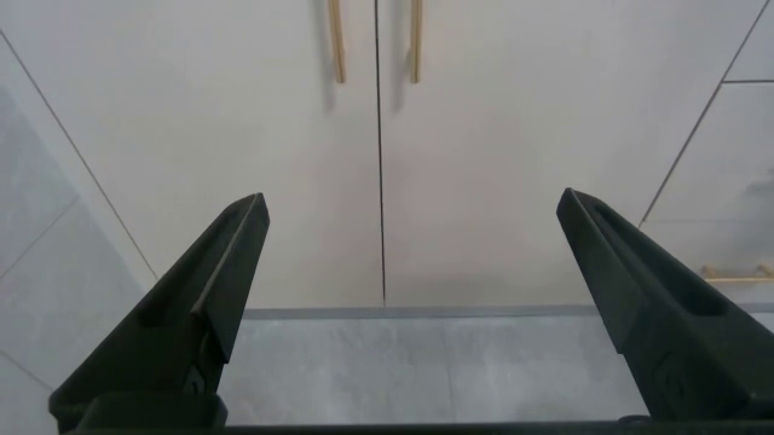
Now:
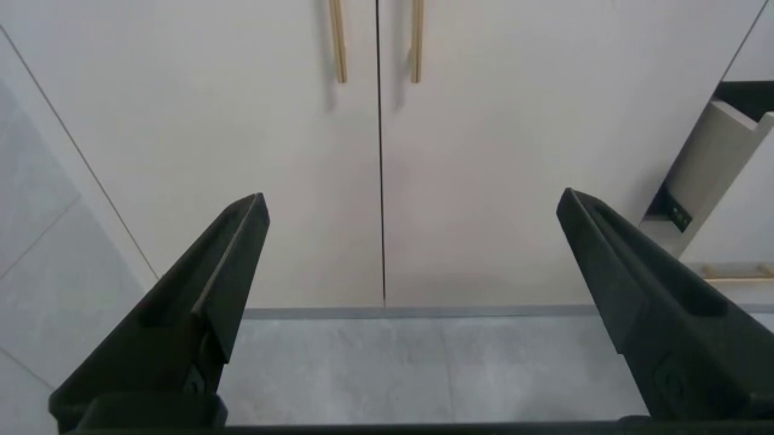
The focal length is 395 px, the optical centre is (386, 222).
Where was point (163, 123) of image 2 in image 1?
[162, 124]
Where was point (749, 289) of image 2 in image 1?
[749, 289]
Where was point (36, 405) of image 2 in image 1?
[36, 405]
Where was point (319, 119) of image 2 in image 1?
[318, 119]
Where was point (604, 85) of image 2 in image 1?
[604, 85]
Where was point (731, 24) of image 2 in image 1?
[732, 24]
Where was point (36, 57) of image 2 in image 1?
[34, 58]
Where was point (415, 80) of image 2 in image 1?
[414, 80]
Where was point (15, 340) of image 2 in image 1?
[14, 341]
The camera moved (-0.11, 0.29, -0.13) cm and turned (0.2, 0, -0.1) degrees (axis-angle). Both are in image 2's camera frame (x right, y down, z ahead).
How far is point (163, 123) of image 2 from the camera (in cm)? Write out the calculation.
Same point in image 1: (162, 124)
Lens distortion: small
Corrected for the turn = (162, 124) rotated by (-0.2, 0, 0.1) degrees = (162, 125)
Disparity in y = 125 - 123 = 2 px, too small to triangulate
Estimated depth ~ 48.6 cm
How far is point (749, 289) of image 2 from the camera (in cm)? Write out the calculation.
Same point in image 1: (749, 289)
Lens distortion: small
Corrected for the turn = (749, 289) rotated by (-0.2, 0, 0.1) degrees = (749, 291)
Disparity in y = 291 - 289 = 2 px, too small to triangulate
Estimated depth ~ 74.1 cm
